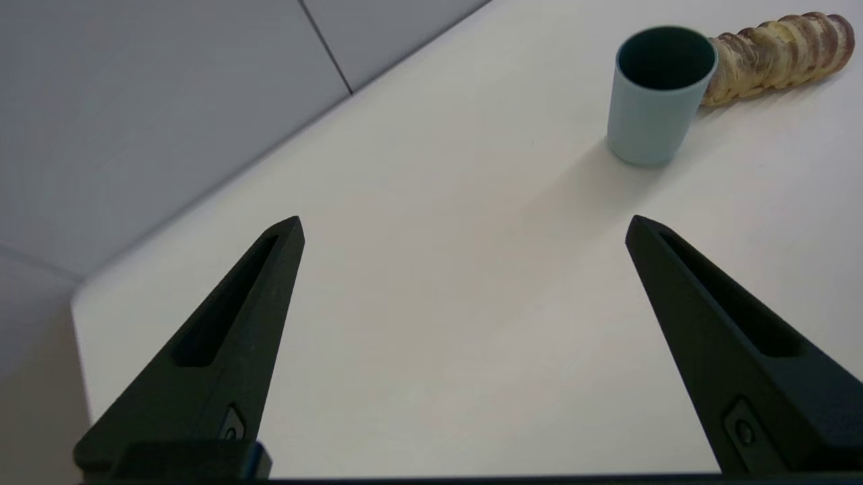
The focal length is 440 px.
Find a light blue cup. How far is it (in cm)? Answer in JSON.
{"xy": [666, 56], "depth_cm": 36.5}
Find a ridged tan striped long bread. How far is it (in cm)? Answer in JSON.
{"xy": [780, 54], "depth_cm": 38.2}
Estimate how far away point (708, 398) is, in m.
0.087
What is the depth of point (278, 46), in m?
0.469
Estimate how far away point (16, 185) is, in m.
0.420
